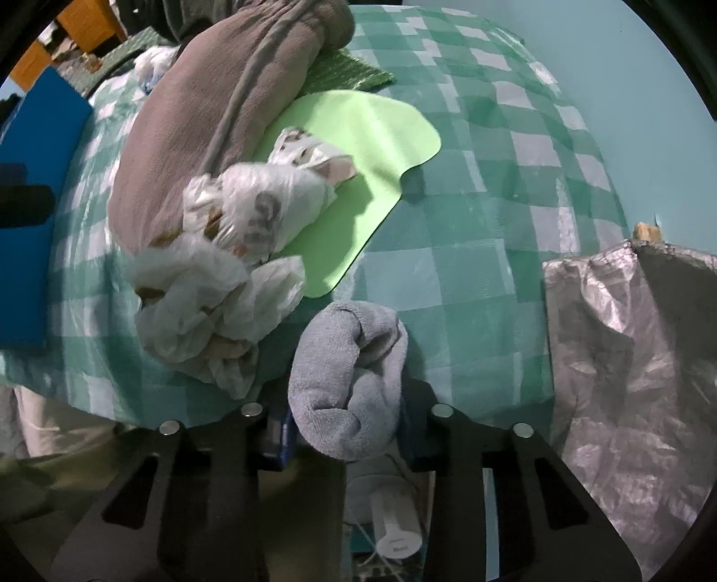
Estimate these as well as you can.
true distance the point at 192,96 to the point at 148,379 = 6.5 inches
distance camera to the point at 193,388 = 5.0 inches
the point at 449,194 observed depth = 5.5 inches
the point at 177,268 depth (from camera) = 3.6 inches
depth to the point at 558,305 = 4.5 inches
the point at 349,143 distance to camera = 5.3 inches
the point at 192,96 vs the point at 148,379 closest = the point at 192,96
